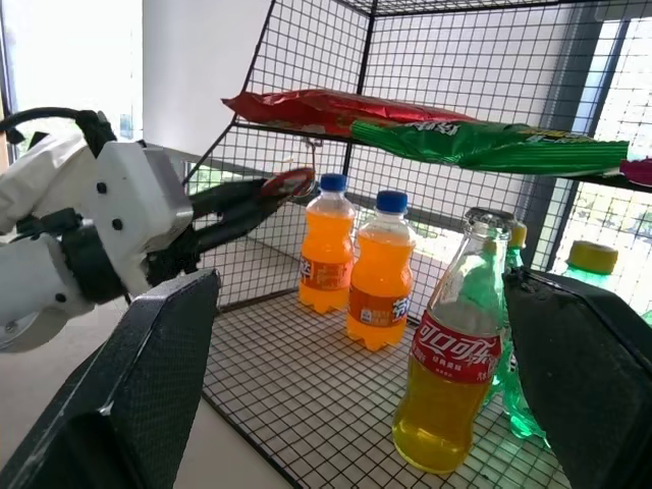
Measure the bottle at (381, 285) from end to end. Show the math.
Real size ≈ 16.8 cm
Opposite edges: (374, 351), (392, 191)
Apparent size = sqrt((392 - 374)^2 + (351 - 191)^2) = 161 px
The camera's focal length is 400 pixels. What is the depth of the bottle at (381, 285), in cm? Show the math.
Distance = focal length * real size / apparent size = 400 * 16.8 / 161 = 41.7 cm
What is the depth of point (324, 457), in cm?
29.0
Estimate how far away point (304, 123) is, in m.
0.276
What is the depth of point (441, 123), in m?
0.233
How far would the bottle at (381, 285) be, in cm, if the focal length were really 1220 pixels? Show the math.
Distance = focal length * real size / apparent size = 1220 * 16.8 / 161 = 127.3 cm
